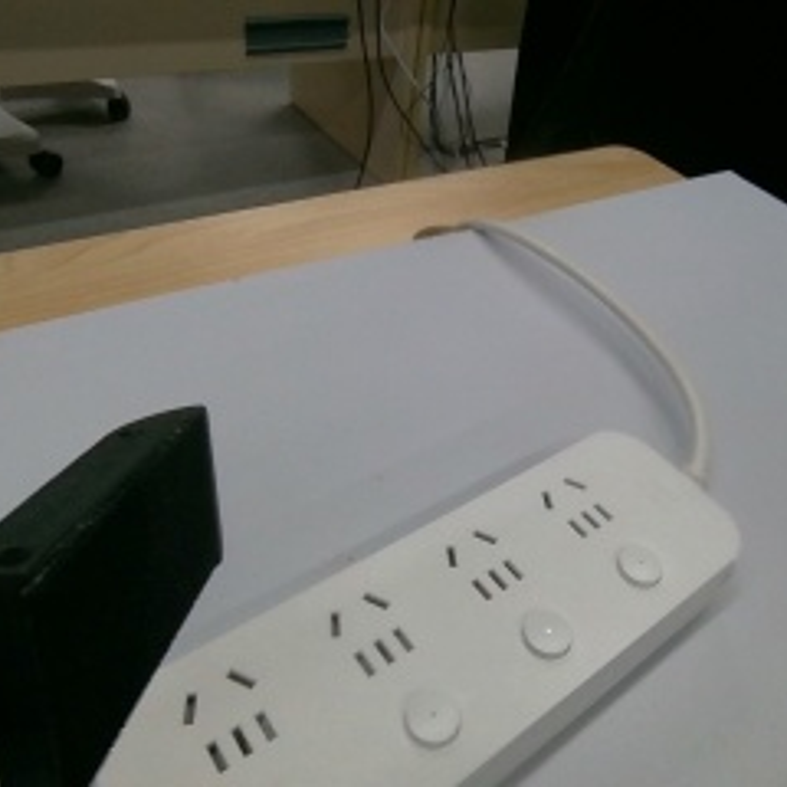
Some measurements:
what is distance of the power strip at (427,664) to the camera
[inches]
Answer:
About 7.6 in from the camera.
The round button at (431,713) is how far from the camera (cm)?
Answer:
Looks like 18.2 cm.
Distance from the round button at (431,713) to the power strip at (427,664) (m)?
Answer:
The distance is about 0.014 m.
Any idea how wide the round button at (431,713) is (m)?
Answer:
Probably around 0.015 m.
